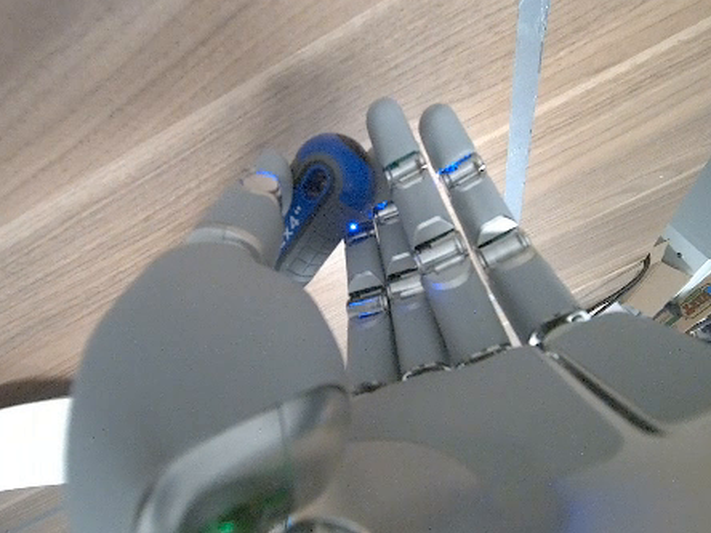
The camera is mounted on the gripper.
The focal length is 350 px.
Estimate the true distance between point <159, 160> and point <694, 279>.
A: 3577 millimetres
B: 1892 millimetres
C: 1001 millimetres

B

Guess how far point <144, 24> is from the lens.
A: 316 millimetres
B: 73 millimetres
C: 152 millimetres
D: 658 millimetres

C

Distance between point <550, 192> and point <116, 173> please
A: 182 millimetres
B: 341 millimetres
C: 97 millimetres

B

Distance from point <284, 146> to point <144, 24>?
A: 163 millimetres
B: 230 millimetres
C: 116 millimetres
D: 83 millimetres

D

